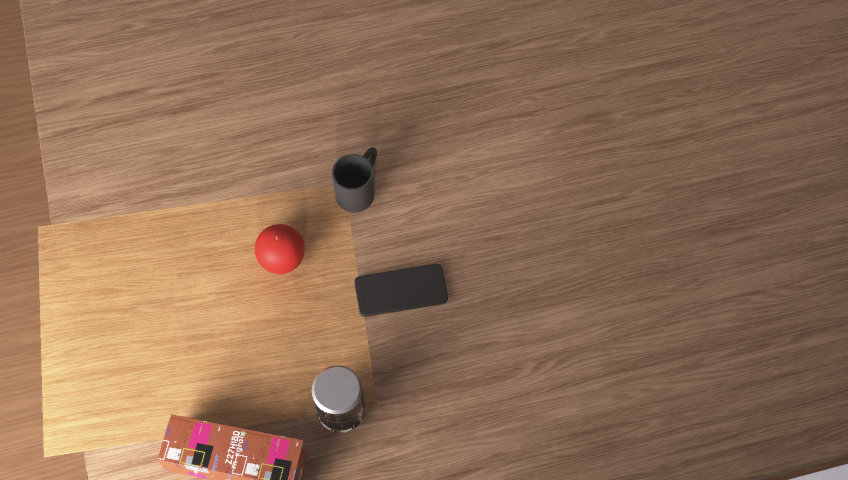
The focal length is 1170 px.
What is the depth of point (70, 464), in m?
2.668
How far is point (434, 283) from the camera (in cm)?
188.8
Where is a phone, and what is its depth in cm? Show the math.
Pixel: (400, 290)
Endpoints: (357, 297), (444, 282)
Size in pixels = sqrt((444 - 357)^2 + (297 - 282)^2) = 88 px
Actual size ≈ 14.1 cm
Distance from the camera = focal length * actual size / size in pixels = 1170 * 14.1 / 88 = 187.5 cm
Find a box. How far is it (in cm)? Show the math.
Pixel: (229, 452)
Endpoints: (163, 441), (303, 468)
Size in pixels = sqrt((303 - 163)^2 + (468 - 441)^2) = 143 px
Actual size ≈ 20.8 cm
Distance from the camera = focal length * actual size / size in pixels = 1170 * 20.8 / 143 = 170.2 cm
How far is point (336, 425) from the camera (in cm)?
175.3
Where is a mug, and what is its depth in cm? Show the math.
Pixel: (354, 181)
Endpoints: (352, 211), (354, 154)
Size in pixels = sqrt((354 - 352)^2 + (211 - 154)^2) = 57 px
Actual size ≈ 9.4 cm
Distance from the camera = focal length * actual size / size in pixels = 1170 * 9.4 / 57 = 192.9 cm
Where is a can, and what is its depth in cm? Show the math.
Pixel: (338, 398)
Endpoints: (314, 403), (362, 394)
Size in pixels = sqrt((362 - 314)^2 + (403 - 394)^2) = 49 px
Actual size ≈ 6.9 cm
Distance from the camera = focal length * actual size / size in pixels = 1170 * 6.9 / 49 = 164.8 cm
